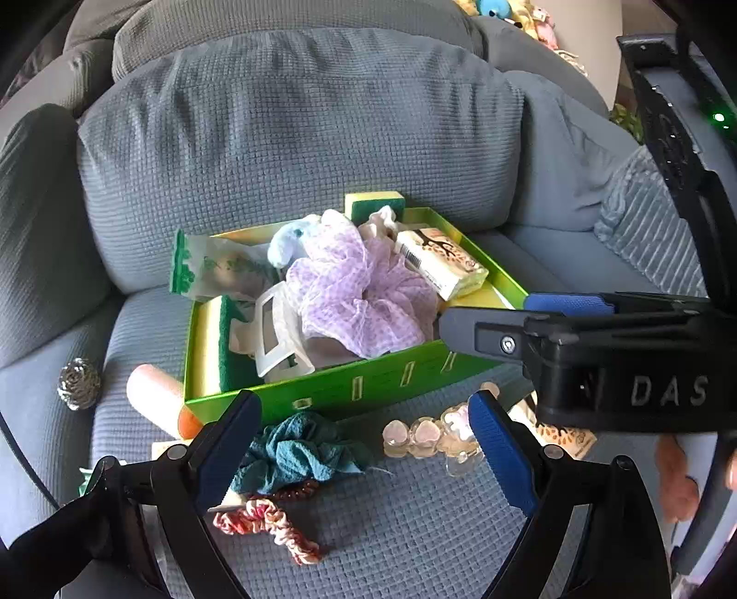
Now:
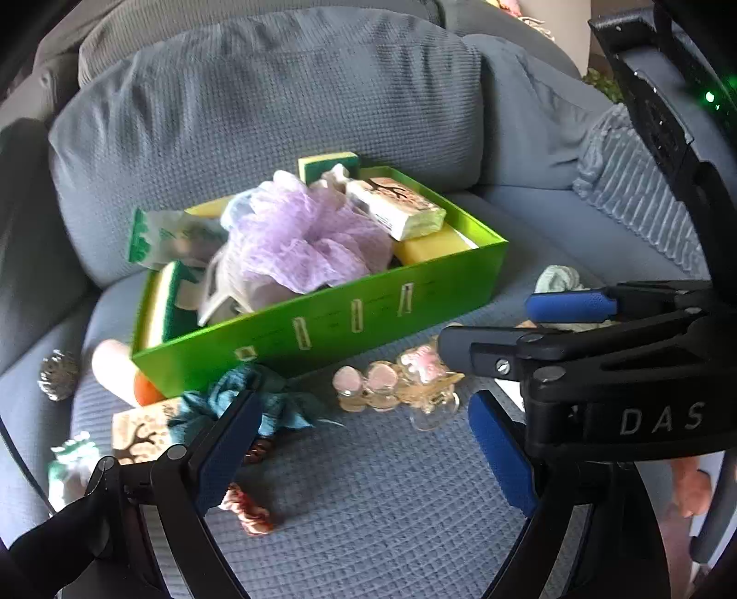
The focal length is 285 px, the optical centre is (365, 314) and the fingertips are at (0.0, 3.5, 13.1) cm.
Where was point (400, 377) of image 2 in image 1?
[442, 432]
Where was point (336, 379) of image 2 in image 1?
[386, 431]
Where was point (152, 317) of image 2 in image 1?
[204, 358]
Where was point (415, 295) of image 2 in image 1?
[458, 356]
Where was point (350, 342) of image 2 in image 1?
[396, 393]
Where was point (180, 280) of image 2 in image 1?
[230, 319]
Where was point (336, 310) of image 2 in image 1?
[392, 370]
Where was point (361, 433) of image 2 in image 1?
[401, 477]
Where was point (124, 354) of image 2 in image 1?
[164, 386]
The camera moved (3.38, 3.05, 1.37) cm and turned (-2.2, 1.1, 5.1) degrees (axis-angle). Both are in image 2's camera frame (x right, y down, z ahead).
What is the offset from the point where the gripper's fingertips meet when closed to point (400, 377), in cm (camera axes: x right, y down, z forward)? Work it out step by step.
Same point in image 1: (442, 432)
Lens distortion: too large to triangulate
Estimated depth ≈ 16.4 cm
Right of the camera = (x − centre x) × depth / focal length = (400 − 365) × 16.4 / 285 = 2.0 cm
Down from the camera = (y − centre y) × depth / focal length = (377 − 314) × 16.4 / 285 = 3.6 cm
From the fingertips = (right, down, depth) − fingertips = (2.0, 3.6, 16.4) − (0.0, 3.5, 13.1) = (2.0, 0.1, 3.3) cm
Between the fingers? no
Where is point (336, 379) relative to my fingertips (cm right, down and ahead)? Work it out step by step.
Same point in image 1: (386, 431)
Lens distortion: small
Corrected for the turn = (386, 431) rotated by (2.2, -1.1, -5.1) degrees = (390, 416)
Parallax in x = 390 − 336 = 54 px
Pixels from centre = 390 − 365 = 25 px
Depth = (focal length × move right − pixels from centre × move ahead) / parallax = (285 × 3.38 − 25 × 1.37) / 54 = (963.3 − 34.25) / 54 = 929.05 / 54 = 17.2 cm
Right of the camera = (x − centre x) × depth / focal length = (336 − 365) × 17.2 / 285 = -1.8 cm
Down from the camera = (y − centre y) × depth / focal length = (379 − 314) × 17.2 / 285 = 3.9 cm
From the fingertips = (right, down, depth) − fingertips = (-1.8, 3.9, 17.2) − (0.0, 3.5, 13.1) = (-1.8, 0.4, 4.1) cm
Between the fingers? no
